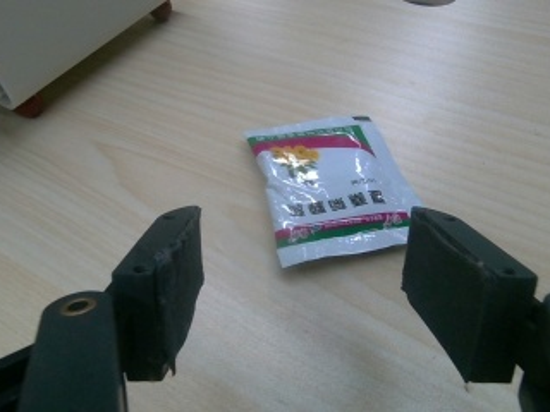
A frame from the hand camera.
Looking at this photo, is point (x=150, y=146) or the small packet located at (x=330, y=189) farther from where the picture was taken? point (x=150, y=146)
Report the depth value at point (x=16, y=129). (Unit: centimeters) 20.0
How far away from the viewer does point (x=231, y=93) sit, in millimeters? 217
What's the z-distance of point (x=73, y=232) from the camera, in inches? 6.3
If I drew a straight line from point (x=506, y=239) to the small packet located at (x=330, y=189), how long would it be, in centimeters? 7.5
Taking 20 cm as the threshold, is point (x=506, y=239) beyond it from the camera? no
